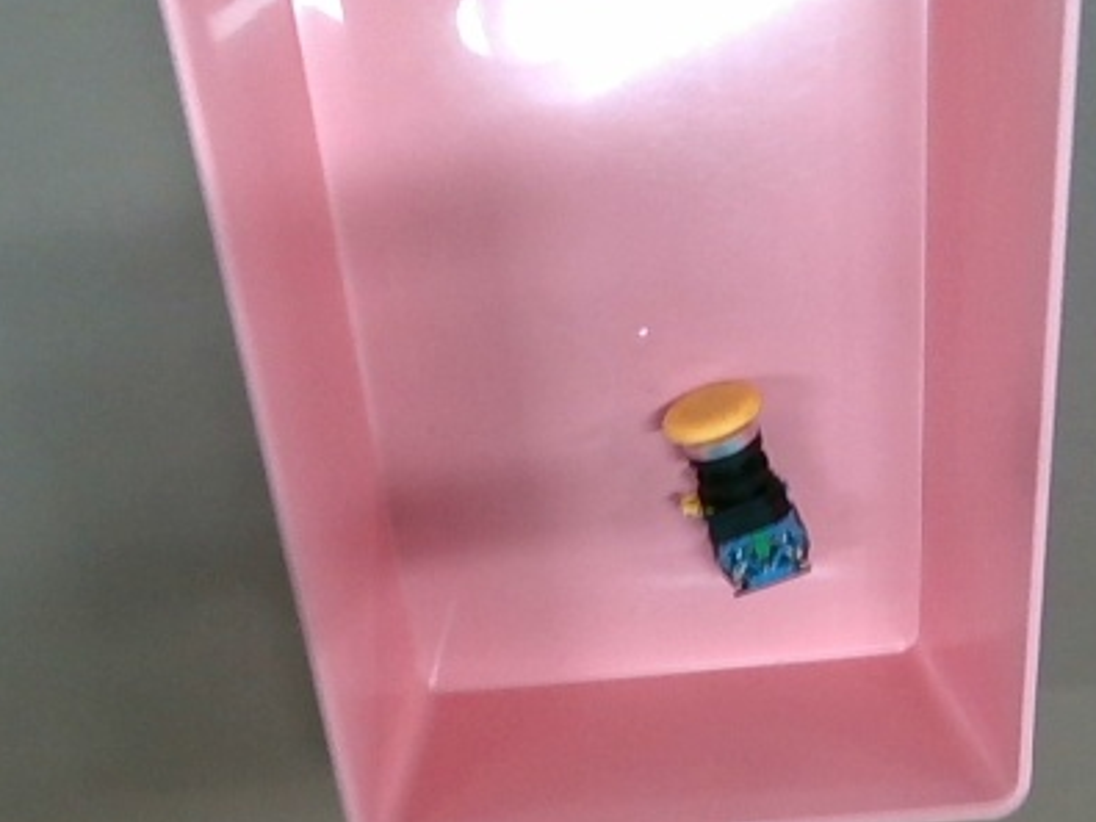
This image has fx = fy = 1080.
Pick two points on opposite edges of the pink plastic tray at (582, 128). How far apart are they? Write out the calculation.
True span ≈ 24.3 cm
Edge pixels: (242, 350), (1053, 350)
Span in pixels = 1053 - 242 = 811 px
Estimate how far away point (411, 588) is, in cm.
45.8
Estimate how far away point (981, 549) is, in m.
0.387
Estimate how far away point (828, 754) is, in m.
0.415
